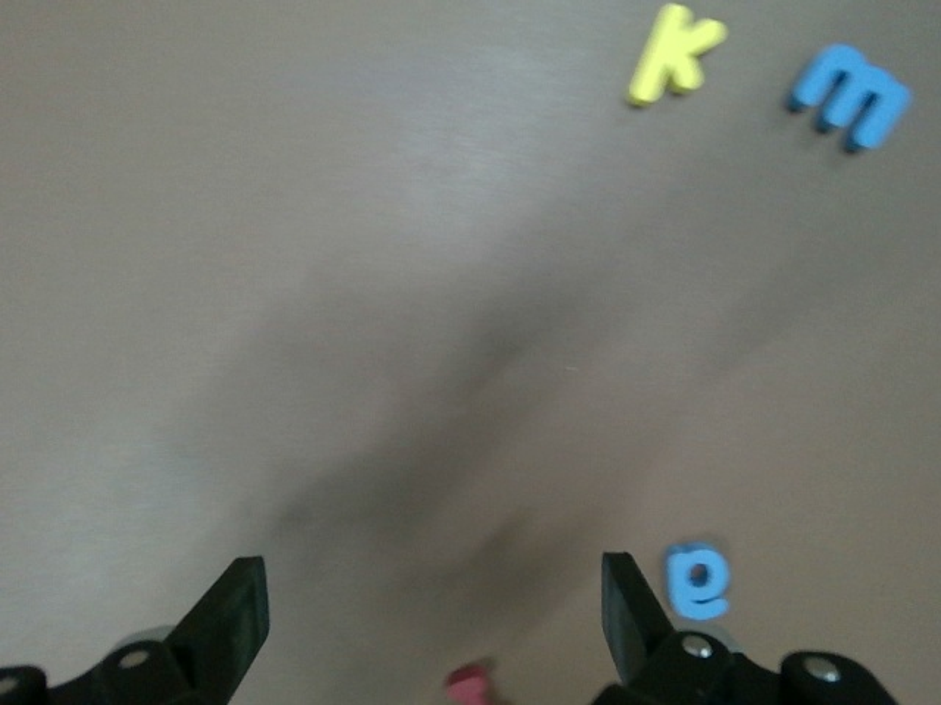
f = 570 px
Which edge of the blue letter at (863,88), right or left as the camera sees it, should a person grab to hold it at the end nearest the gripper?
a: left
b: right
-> a: left
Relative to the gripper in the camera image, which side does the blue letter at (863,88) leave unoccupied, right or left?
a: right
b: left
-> b: left
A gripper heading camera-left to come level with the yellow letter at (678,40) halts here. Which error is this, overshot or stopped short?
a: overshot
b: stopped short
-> a: overshot
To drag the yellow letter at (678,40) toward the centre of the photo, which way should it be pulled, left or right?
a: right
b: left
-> b: left
